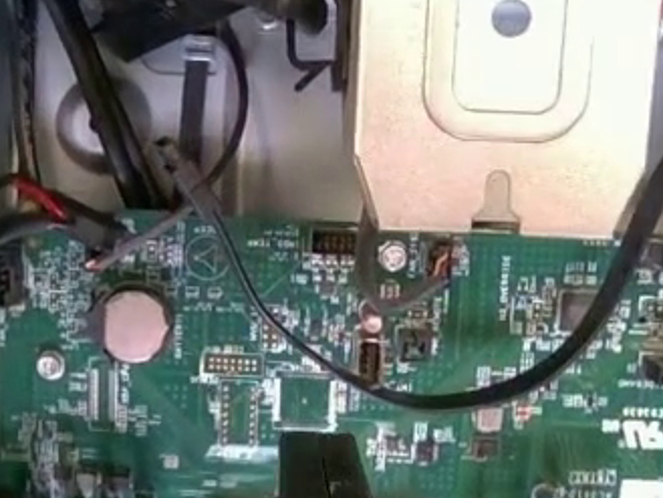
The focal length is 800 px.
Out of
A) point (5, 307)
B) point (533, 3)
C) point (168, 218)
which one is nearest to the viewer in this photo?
point (533, 3)

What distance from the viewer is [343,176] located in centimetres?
23.0

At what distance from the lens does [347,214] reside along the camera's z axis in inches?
9.09

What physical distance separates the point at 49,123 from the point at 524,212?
152 millimetres

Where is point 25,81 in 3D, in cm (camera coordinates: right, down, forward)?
(-8.9, -4.9, 22.2)

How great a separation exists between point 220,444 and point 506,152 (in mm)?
132

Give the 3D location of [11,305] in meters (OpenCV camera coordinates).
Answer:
(-0.090, 0.016, 0.215)

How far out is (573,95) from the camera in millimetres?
133

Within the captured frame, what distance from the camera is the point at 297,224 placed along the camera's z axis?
0.219 m

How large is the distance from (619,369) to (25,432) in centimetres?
17.0

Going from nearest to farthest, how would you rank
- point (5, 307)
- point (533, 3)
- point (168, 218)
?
point (533, 3), point (168, 218), point (5, 307)

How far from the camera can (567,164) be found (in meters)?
0.135

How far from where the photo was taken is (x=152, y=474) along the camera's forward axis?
0.228 m

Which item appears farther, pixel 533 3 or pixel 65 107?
pixel 65 107

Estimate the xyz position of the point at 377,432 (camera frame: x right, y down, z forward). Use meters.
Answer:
(0.013, 0.052, 0.228)

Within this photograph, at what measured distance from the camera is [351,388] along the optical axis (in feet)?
0.741

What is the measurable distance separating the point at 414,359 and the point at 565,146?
0.102 metres

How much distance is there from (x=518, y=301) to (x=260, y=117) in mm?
89

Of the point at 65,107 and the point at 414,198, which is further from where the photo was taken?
the point at 65,107

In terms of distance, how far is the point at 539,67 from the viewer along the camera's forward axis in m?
0.132

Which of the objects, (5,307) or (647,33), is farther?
(5,307)

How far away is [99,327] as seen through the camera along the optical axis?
8.49 inches

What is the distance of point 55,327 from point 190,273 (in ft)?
0.139
